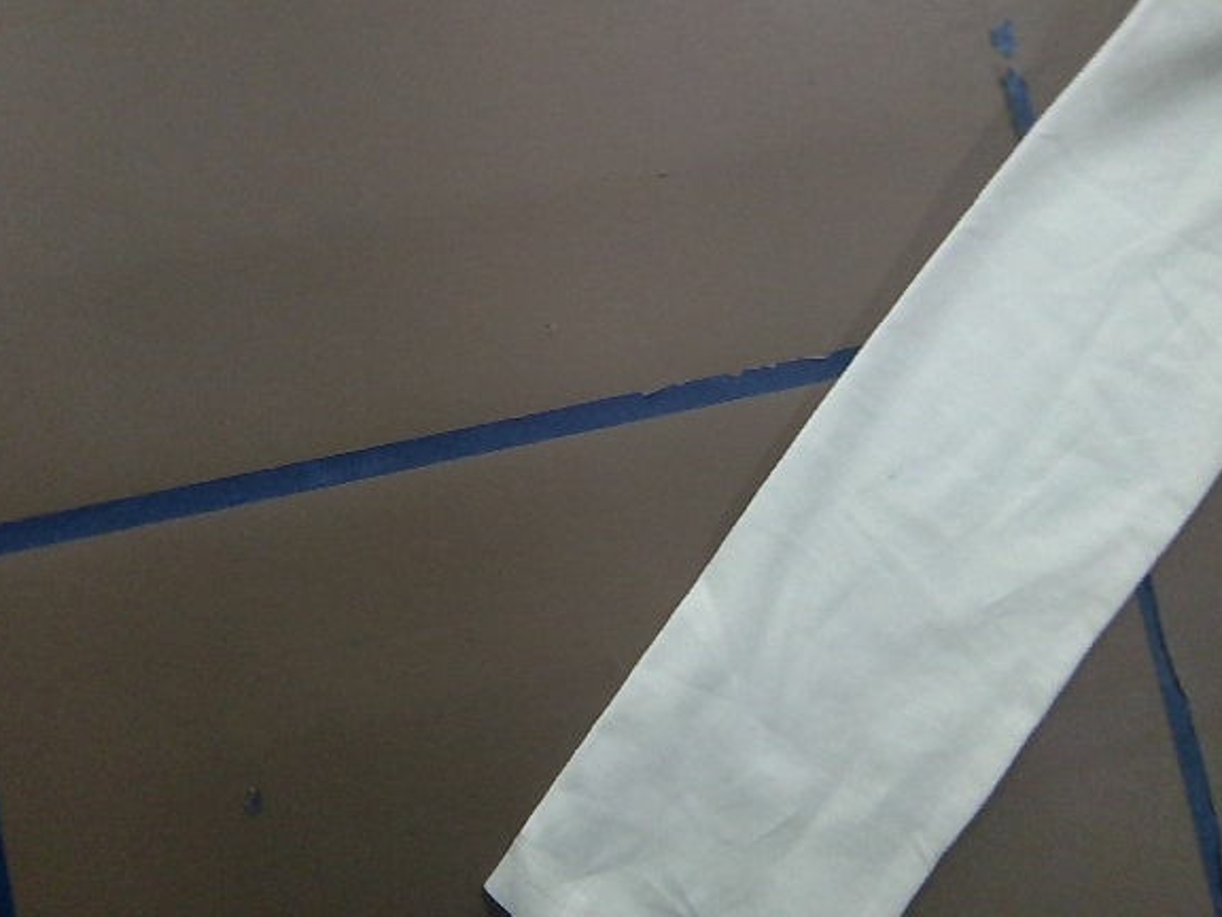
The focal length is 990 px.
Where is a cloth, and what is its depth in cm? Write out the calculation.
Pixel: (1053, 395)
Edge pixels: (844, 376), (1133, 585)
Size in the image = sqrt((1133 - 844)^2 + (585 - 376)^2) = 357 px
True size: about 13.1 cm
Distance from the camera = focal length * true size / size in the image = 990 * 13.1 / 357 = 36.3 cm
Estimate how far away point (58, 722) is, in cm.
30.6
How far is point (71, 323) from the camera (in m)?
0.32
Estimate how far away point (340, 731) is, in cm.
31.7
